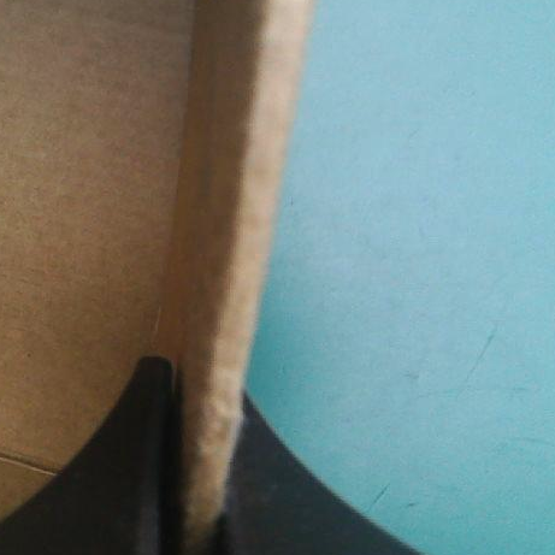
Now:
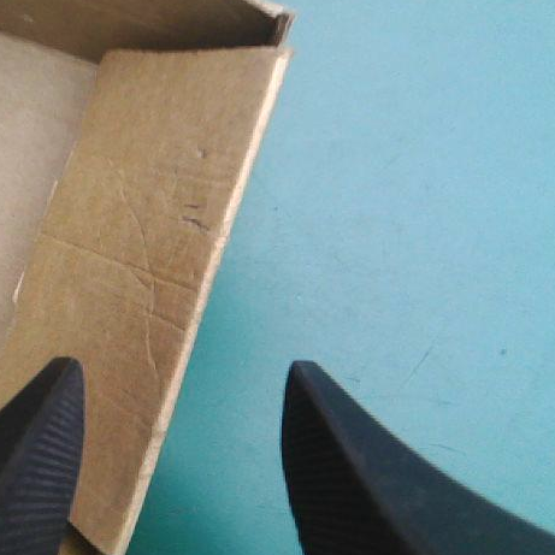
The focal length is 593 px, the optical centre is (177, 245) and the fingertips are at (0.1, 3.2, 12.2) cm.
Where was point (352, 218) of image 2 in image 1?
[378, 200]
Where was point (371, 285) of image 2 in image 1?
[411, 271]
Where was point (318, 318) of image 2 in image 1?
[359, 313]
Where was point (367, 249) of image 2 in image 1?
[401, 232]
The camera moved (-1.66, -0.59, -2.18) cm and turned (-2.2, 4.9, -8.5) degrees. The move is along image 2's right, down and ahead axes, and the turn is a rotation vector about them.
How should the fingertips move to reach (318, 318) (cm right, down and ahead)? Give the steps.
Match in image 1: (359, 313)
Lens distortion: small
Without the rotation = (359, 313) rotated by (2.2, -4.9, 8.5) degrees = (294, 311)
Parallax in x = 294 - 318 = -24 px
Pixels from centre = 294 - 177 = 117 px
Depth = (focal length * move right - pixels from centre * move ahead) / parallax = (593 * (-1.66) - 117 * (-2.18)) / (-24) = (-984.38 - (-255.06)) / (-24) = -729.32 / (-24) = 30.4 cm
Right of the camera = (x - centre x) * depth / focal length = (318 - 177) * 30.4 / 593 = 7.2 cm
Down from the camera = (y - centre y) * depth / focal length = (318 - 245) * 30.4 / 593 = 3.7 cm
From the fingertips = (right, down, depth) - fingertips = (7.2, 3.7, 30.4) - (0.1, 3.2, 12.2) = (7.1, 0.5, 18.2) cm
Is that point where the fingertips would close? no
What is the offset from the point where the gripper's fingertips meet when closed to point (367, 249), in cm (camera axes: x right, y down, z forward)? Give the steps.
Match in image 1: (401, 232)
Lens distortion: small
Without the rotation = (401, 232) rotated by (2.2, -4.9, 8.5) degrees = (346, 239)
Parallax in x = 346 - 367 = -21 px
Pixels from centre = 346 - 177 = 169 px
Depth = (focal length * move right - pixels from centre * move ahead) / parallax = (593 * (-1.66) - 169 * (-2.18)) / (-21) = (-984.38 - (-368.42)) / (-21) = -615.96 / (-21) = 29.3 cm
Right of the camera = (x - centre x) * depth / focal length = (367 - 177) * 29.3 / 593 = 9.4 cm
Down from the camera = (y - centre y) * depth / focal length = (249 - 245) * 29.3 / 593 = 0.2 cm
From the fingertips = (right, down, depth) - fingertips = (9.4, 0.2, 29.3) - (0.1, 3.2, 12.2) = (9.3, -3.0, 17.1) cm
Is that point where the fingertips would close? no
